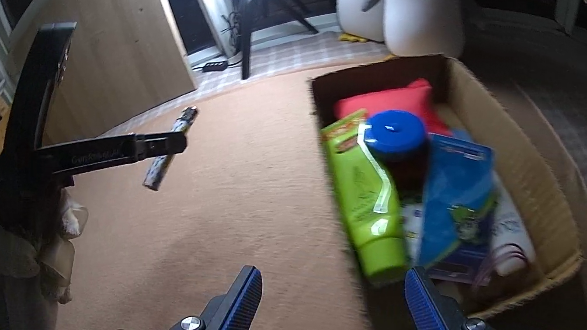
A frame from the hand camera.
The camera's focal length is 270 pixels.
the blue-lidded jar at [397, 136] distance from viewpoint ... 19.1 centimeters
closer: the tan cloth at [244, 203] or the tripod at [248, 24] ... the tan cloth
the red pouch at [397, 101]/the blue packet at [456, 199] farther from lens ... the red pouch
